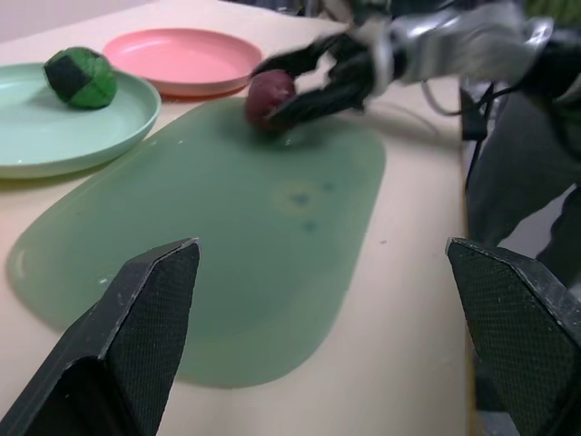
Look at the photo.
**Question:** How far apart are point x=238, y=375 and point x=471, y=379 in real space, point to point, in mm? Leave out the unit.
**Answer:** 124

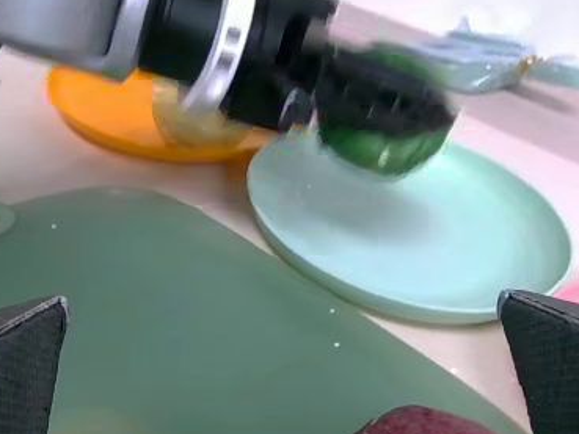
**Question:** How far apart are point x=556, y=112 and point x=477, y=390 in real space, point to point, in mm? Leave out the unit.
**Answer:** 406

